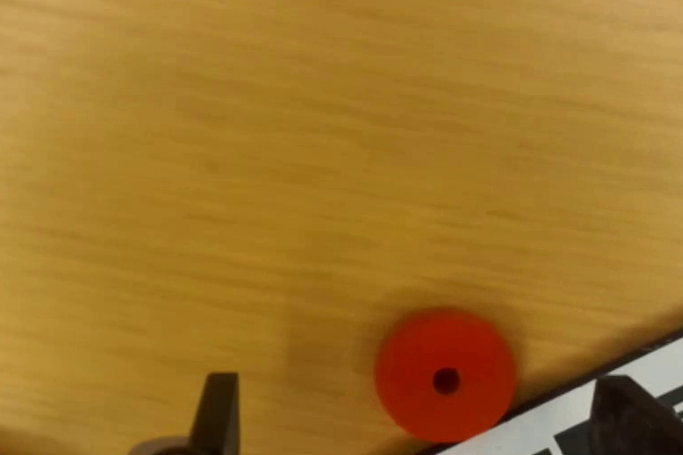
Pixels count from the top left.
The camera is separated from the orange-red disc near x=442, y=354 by 0.17 meters.
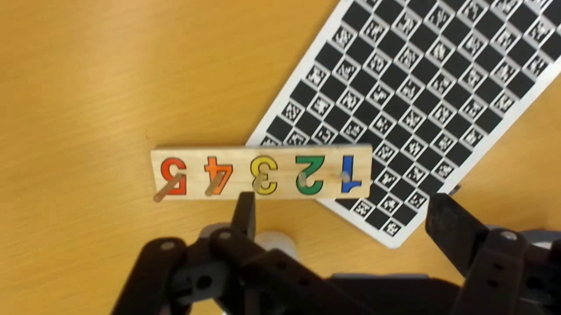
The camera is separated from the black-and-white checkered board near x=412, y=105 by 0.31 meters.
